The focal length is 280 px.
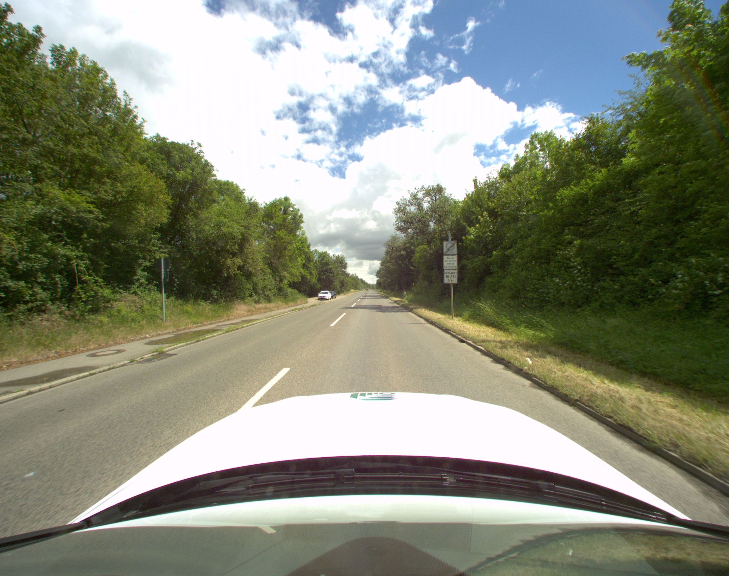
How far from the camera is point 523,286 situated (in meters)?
11.1

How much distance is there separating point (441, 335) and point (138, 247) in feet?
45.3

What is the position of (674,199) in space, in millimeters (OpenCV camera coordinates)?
(7808, -2190, 6818)

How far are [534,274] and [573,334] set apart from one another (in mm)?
4859

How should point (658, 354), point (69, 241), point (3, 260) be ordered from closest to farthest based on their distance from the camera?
point (658, 354) → point (3, 260) → point (69, 241)

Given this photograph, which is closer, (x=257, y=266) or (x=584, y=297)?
(x=584, y=297)

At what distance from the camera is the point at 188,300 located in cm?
1578

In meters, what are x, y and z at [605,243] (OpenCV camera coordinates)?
(7.05, -1.29, 7.96)

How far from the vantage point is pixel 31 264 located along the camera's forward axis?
326 inches

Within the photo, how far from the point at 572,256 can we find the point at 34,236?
1643 centimetres

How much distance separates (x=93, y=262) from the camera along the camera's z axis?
10833 millimetres

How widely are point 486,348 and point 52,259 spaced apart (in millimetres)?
13639

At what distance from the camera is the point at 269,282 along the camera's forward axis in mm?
23812

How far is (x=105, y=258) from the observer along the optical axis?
452 inches

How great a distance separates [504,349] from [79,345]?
37.3 feet

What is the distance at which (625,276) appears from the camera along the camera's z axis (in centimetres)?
738

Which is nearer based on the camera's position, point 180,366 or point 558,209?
point 180,366

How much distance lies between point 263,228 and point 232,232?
26.5 ft

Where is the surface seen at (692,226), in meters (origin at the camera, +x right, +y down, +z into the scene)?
(7.64, -1.42, 6.31)

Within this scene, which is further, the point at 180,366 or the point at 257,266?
the point at 257,266

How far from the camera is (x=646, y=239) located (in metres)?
7.09

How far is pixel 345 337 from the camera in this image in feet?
28.5

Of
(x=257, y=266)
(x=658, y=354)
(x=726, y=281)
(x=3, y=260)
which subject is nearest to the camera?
(x=658, y=354)
